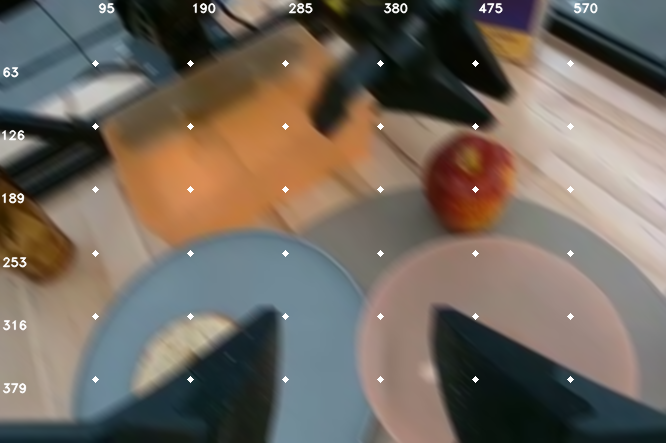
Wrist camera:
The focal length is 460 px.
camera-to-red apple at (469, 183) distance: 36.1 cm
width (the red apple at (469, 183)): 6.9 cm
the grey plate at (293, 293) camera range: 41.7 cm
